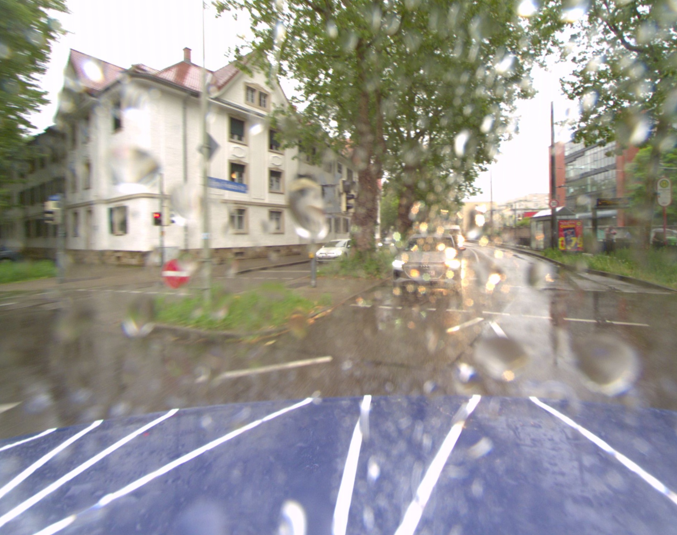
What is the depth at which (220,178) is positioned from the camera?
20.3 meters

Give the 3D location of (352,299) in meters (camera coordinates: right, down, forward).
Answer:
(0.44, 0.83, 8.71)

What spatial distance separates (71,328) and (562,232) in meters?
20.9

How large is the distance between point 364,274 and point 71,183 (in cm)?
2306

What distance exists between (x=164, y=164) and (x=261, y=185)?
241 inches

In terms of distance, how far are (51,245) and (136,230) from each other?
16768mm

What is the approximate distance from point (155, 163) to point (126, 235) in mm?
4387

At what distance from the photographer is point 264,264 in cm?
1966

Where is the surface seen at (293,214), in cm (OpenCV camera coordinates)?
(-334, -418, 2517)

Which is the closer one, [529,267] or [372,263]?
[372,263]

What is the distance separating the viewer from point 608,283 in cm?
1016

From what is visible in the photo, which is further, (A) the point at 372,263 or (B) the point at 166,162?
(B) the point at 166,162

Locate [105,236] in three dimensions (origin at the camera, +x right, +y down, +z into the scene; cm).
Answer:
(-1387, -200, 2084)

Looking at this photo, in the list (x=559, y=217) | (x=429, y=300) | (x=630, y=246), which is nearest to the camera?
(x=429, y=300)

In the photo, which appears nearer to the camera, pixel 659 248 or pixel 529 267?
pixel 659 248

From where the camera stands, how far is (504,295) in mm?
8610

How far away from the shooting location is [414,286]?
867cm

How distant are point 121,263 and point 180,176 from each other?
592cm

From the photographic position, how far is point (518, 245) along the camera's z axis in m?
30.6

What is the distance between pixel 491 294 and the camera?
881 cm

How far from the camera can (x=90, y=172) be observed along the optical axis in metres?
20.8

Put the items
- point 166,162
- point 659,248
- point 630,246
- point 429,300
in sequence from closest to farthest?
point 429,300 → point 659,248 → point 630,246 → point 166,162

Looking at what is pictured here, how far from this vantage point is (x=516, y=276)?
12.4 m
